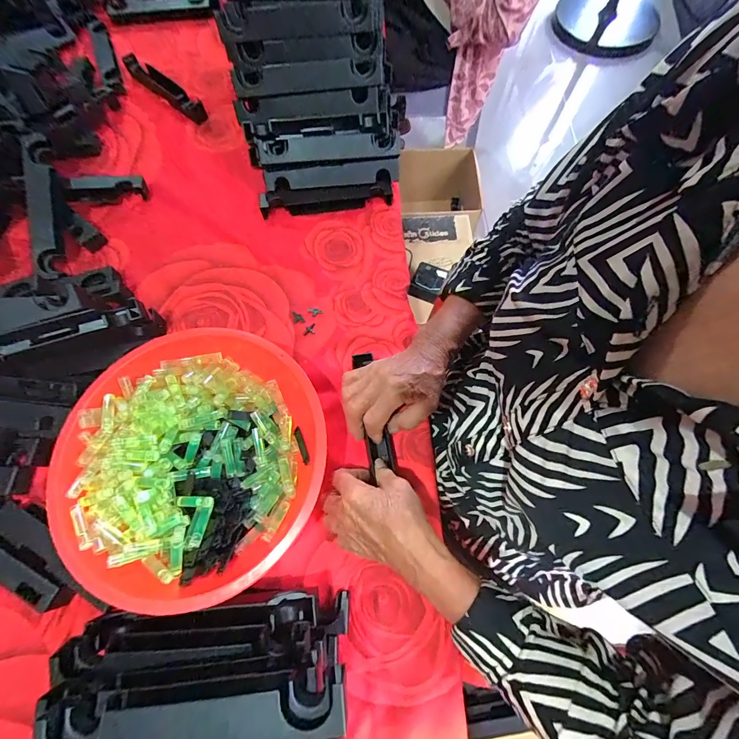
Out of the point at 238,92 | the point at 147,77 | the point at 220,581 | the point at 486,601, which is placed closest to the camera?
the point at 486,601

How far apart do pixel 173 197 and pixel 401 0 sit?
28.35 inches

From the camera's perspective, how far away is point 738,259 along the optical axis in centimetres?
14.4

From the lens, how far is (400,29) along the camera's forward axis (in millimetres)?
826

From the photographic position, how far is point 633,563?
186 millimetres

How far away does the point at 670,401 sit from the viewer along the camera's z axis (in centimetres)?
16.1

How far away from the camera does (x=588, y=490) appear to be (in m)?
0.201

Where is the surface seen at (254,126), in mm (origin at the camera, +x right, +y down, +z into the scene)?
(-158, -335, 478)

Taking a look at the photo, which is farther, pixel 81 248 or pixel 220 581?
pixel 81 248

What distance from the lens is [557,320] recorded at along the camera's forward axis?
0.761ft

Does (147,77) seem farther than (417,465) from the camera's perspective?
Yes

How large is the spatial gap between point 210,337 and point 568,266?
1.093 ft

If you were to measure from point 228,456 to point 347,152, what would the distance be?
43.8 centimetres

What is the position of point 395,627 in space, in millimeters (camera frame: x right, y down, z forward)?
(25, 249, 334)

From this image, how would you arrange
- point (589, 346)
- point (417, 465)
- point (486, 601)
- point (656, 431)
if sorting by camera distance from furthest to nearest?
point (417, 465) > point (486, 601) > point (589, 346) > point (656, 431)

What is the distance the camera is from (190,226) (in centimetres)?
52.0

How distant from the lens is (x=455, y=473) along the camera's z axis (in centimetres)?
38.2

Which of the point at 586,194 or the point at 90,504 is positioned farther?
the point at 90,504

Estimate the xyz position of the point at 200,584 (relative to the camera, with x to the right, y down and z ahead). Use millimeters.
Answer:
(-147, 186, 301)

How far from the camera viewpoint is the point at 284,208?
51.8 centimetres

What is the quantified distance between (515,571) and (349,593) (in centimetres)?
19.0

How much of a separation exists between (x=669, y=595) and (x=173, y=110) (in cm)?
86.7

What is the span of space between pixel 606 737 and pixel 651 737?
0.024 m
